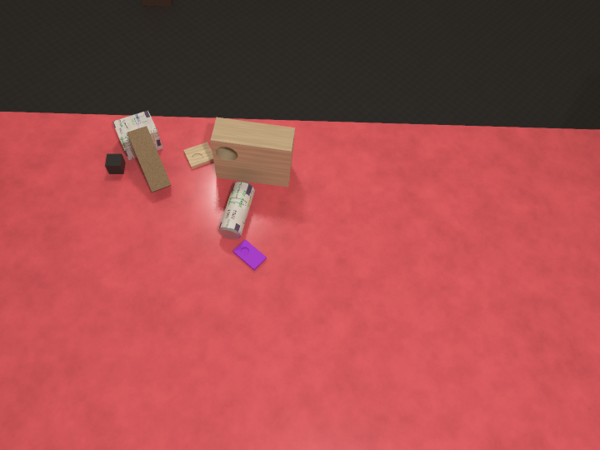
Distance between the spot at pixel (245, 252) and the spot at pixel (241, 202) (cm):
11.6
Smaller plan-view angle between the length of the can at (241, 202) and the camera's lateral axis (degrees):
78
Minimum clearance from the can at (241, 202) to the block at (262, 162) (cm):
3.0
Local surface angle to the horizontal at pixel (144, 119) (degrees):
0
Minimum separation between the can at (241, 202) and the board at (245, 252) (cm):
1.1
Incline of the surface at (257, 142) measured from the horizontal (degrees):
1
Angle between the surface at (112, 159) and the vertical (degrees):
90
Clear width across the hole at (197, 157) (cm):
2.8
